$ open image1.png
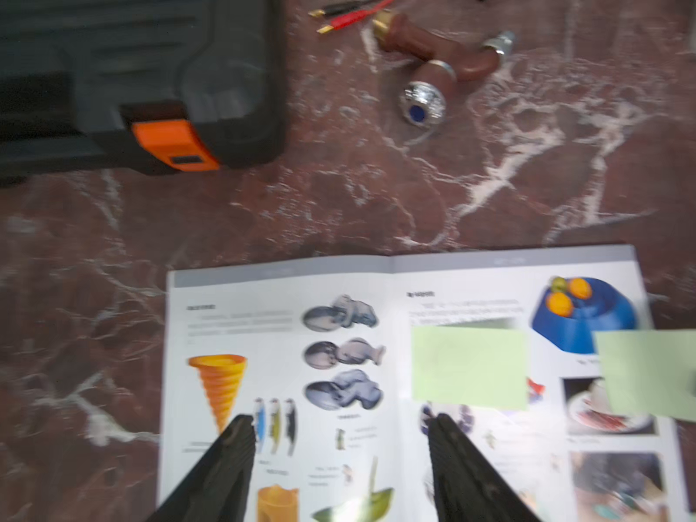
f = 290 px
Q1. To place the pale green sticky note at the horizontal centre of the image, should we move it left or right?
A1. left

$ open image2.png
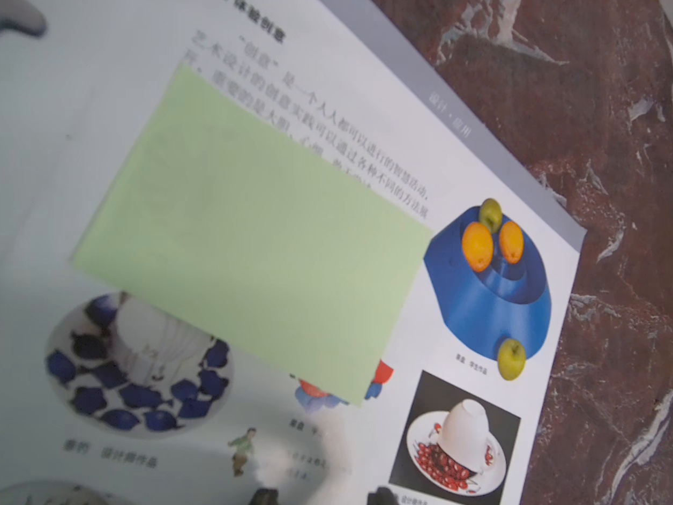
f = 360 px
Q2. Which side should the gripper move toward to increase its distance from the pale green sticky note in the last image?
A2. right

